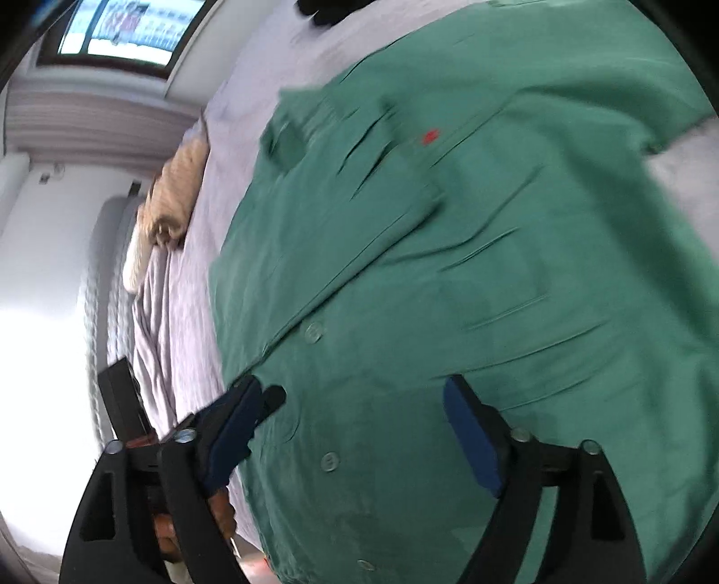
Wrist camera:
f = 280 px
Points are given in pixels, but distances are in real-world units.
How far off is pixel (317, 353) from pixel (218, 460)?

About 15.5 centimetres

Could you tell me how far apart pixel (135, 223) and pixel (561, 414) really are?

About 178.6 centimetres

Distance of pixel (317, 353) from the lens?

About 21.7 centimetres

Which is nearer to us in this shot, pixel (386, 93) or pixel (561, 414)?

Pixel (561, 414)

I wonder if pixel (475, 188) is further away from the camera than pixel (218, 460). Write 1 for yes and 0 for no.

1

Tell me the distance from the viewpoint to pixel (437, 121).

About 15.1 centimetres

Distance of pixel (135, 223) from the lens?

About 116.4 centimetres

